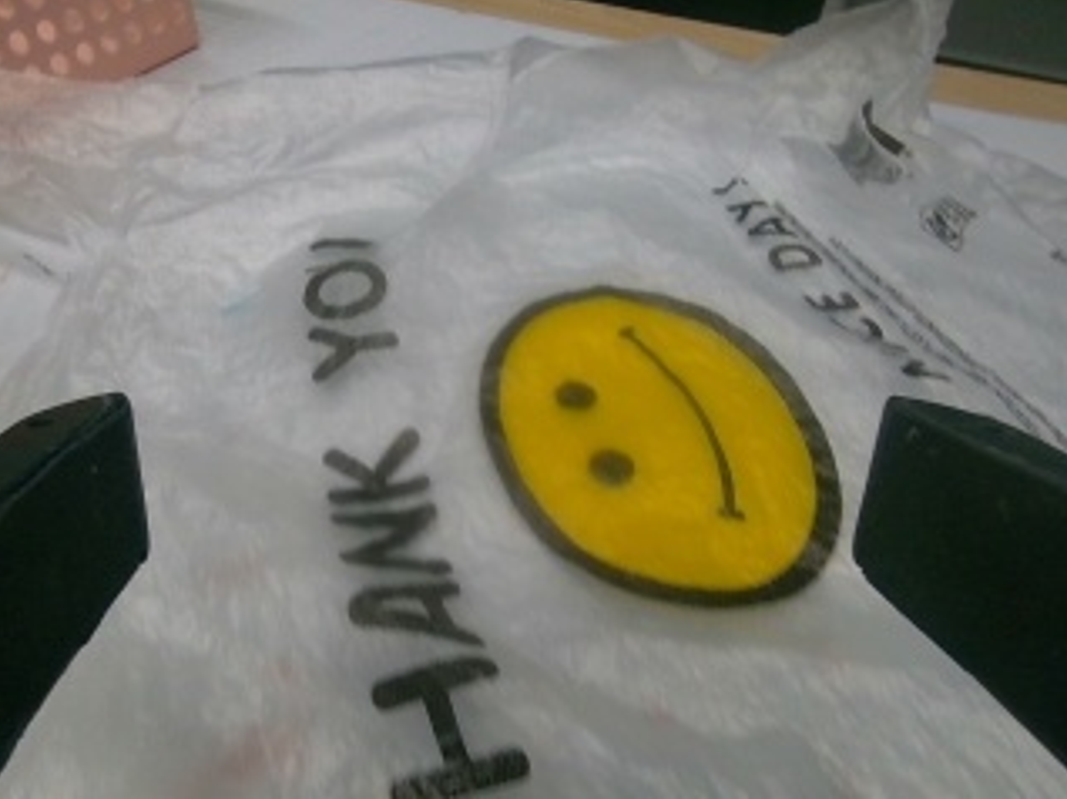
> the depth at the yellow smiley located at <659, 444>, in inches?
7.7
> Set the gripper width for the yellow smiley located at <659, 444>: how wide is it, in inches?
3.8
